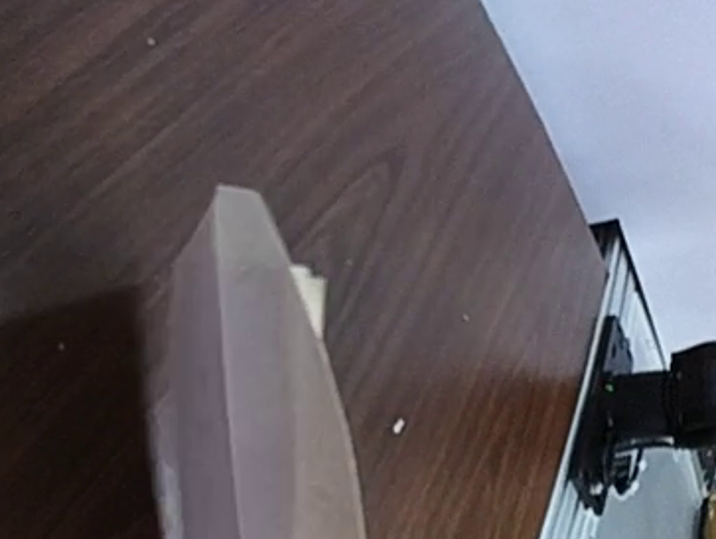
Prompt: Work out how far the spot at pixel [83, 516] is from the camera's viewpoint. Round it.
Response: 20 cm

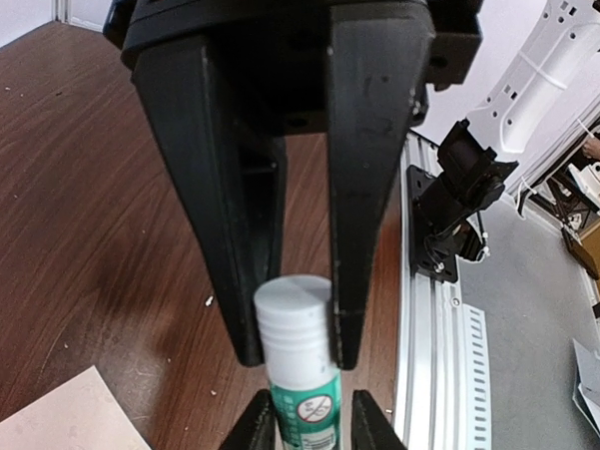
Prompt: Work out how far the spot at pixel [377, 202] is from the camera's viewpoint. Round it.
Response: 6 cm

